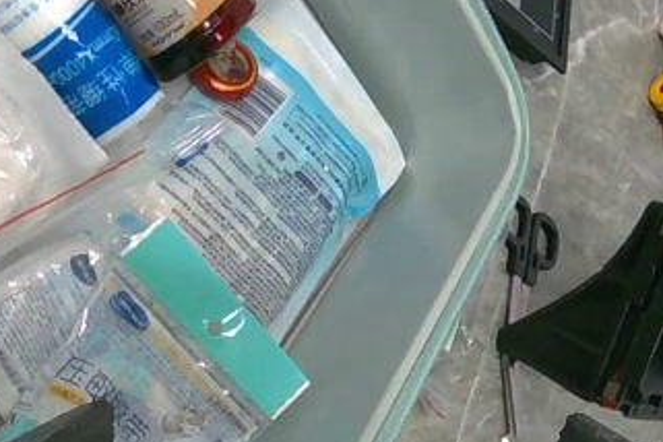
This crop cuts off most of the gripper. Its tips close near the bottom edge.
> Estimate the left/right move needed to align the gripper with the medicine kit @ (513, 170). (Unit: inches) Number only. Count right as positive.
2.5
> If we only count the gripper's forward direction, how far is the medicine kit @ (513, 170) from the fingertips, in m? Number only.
0.182
